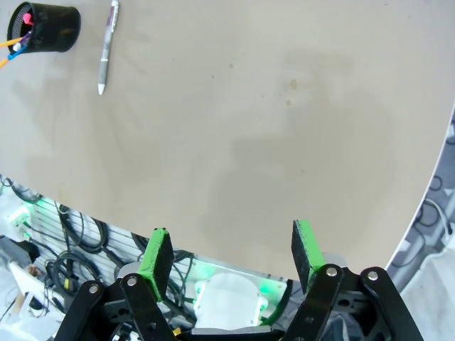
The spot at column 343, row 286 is 24.0 centimetres above the table.
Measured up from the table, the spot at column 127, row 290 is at 26.0 centimetres.
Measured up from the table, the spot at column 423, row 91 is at 0.0 centimetres.
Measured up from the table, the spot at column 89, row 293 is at 26.8 centimetres.
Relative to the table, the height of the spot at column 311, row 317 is 25.8 centimetres.
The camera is 31.7 centimetres above the table.
